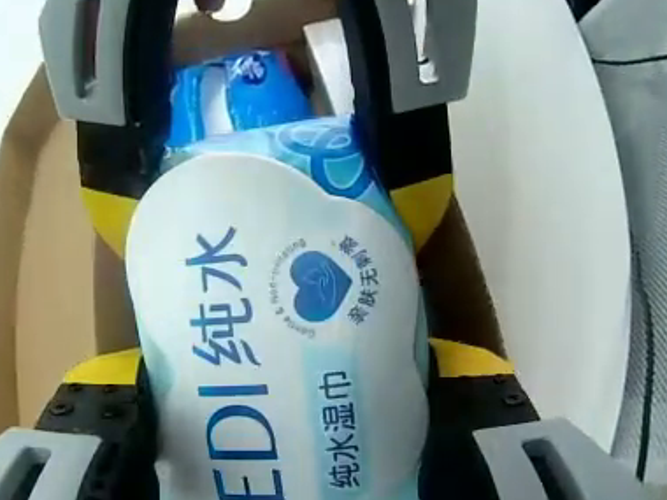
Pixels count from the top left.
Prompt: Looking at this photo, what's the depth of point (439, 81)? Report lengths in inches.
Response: 3.2

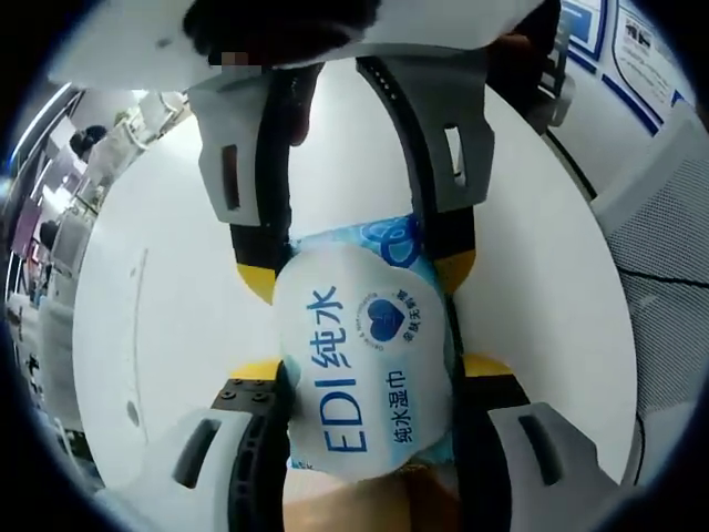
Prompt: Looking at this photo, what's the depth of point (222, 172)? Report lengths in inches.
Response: 2.8

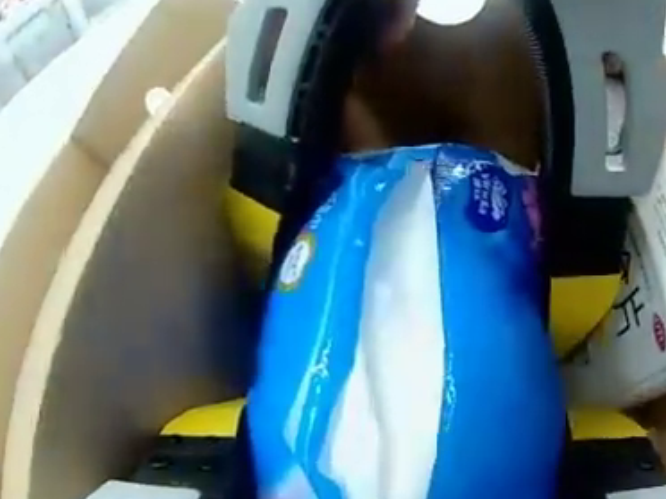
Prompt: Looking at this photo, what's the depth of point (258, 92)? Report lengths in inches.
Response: 3.8

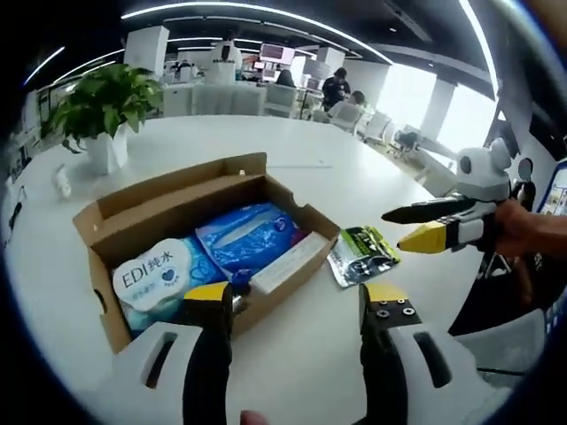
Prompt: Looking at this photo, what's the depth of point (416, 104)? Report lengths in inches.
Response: 142.6

